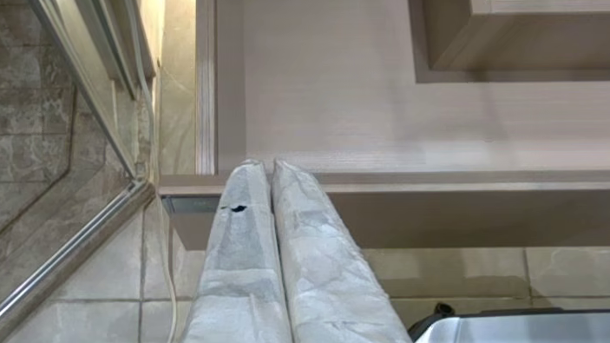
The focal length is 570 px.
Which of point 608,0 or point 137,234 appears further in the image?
point 137,234

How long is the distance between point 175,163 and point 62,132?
182 mm

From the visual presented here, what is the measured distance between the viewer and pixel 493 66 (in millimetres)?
680

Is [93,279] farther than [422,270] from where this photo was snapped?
No

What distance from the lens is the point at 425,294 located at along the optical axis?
0.861 meters

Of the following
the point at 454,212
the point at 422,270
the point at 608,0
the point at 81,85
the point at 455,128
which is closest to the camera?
the point at 454,212

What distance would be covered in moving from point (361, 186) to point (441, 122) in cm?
27.3

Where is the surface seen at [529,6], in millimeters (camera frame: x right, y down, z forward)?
(206, -154, 583)

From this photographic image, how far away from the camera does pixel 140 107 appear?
85.1 centimetres

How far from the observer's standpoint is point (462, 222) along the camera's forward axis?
0.523 meters

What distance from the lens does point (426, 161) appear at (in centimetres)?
64.7

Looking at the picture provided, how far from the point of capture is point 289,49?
0.667 m

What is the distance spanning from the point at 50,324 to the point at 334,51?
21.10 inches

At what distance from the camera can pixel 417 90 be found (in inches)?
26.45

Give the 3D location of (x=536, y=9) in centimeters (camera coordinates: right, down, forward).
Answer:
(21.2, -15.1, 58.3)

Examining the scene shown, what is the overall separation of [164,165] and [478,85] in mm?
455

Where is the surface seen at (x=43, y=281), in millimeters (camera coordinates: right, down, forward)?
(-366, 153, 738)

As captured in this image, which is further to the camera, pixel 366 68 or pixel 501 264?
pixel 501 264

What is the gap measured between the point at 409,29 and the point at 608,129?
0.246 meters

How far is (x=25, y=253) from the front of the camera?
2.476ft

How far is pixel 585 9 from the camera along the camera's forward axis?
59.1 centimetres

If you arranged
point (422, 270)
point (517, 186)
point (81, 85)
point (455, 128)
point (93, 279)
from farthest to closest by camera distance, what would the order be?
point (422, 270) > point (93, 279) > point (455, 128) > point (81, 85) > point (517, 186)

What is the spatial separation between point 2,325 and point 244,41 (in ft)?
1.641
